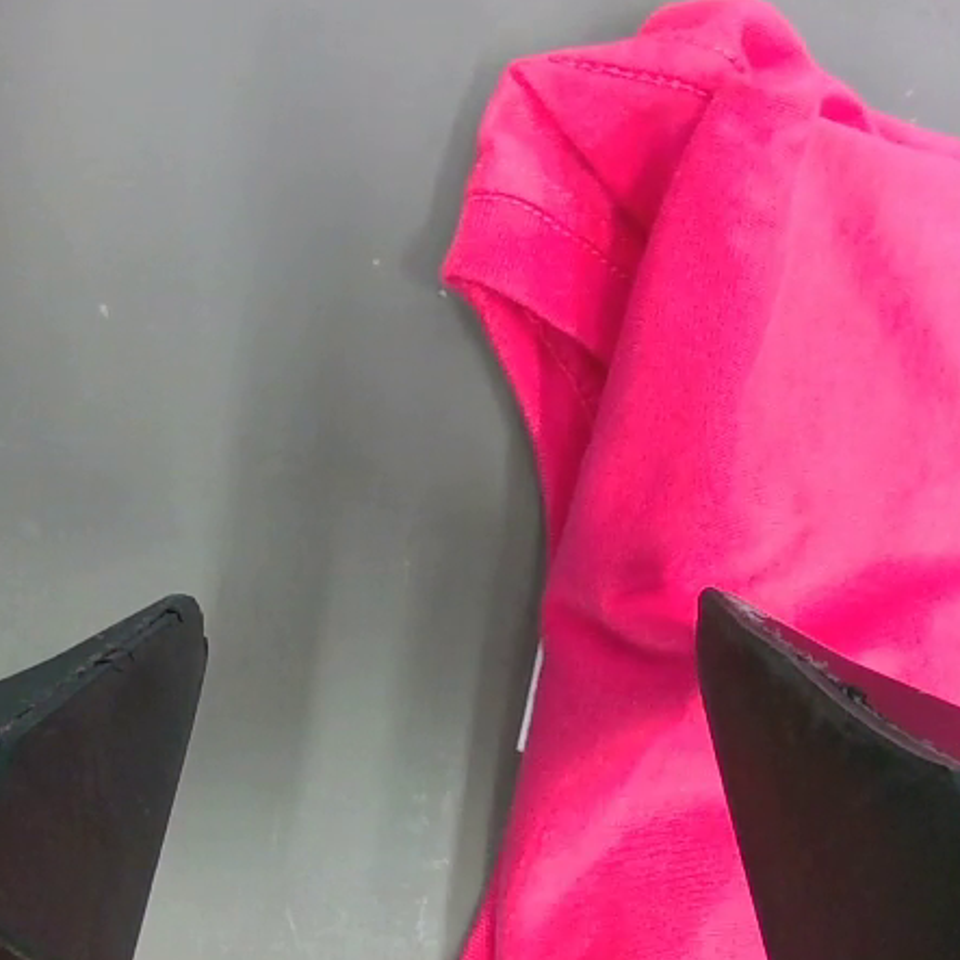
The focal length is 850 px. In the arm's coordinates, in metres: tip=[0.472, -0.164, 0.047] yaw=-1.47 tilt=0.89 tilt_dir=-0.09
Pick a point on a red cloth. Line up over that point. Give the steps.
Red cloth: at (807, 332)
Where the gripper would land: (419, 600)
Error right in the image ≈ 0.072 m
Error up in the image ≈ 0.052 m
Image right, in the arm's axes = (cos(yaw), sin(yaw)) = (cos(-1.47), sin(-1.47)) = (0.101, -0.995)
Image up, in the arm's axes = (-sin(yaw), cos(yaw)) = (0.995, 0.101)
Move = error right × image right + error up × image up = 0.072 × (0.101, -0.995) + 0.052 × (0.995, 0.101) = (0.059, -0.066) m
Goal = tip + move = (0.472, -0.164) + (0.059, -0.066) = (0.531, -0.230) m
Length of the move = √(0.059² + (-0.066)²) = 0.089 m
Already lined up (within 0.02 m)? 0.089 ≥ 0.02, so no
